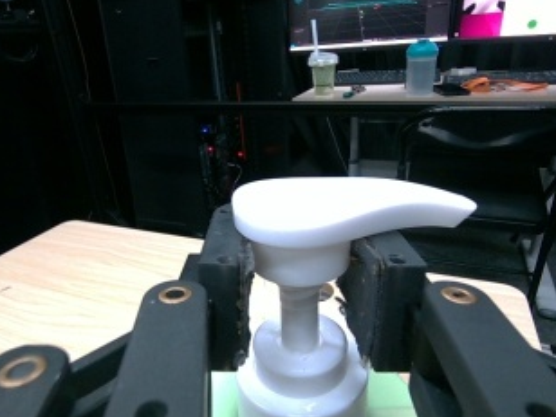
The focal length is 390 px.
<question>what is distance of the white collar at [304, 351] to the camera
Tell me briefly.</question>
<answer>10.5 cm or so.</answer>
<question>Of the two, the spot at [517, 224] and the spot at [398, 87], which is closest to the camera? Tell me briefly.</question>
<answer>The spot at [517, 224] is closest.</answer>
<question>Find the distance between the spot at [49, 322] and the camera. Tell me briefly.</question>
<answer>49.2 cm or so.</answer>
